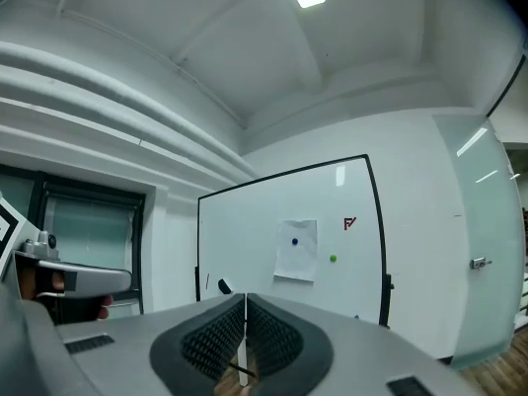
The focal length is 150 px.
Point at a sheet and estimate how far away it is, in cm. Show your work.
Pixel: (298, 251)
Endpoints: (294, 280), (298, 220)
Size in the image = √((298 - 294)² + (280 - 220)²) = 60 px
True size ≈ 30.6 cm
Distance from the camera = focal length × true size / size in the image = 150 × 30.6 / 60 = 76.5 cm
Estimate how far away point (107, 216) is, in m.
1.00
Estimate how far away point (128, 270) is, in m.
1.09
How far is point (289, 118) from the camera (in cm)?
170.7
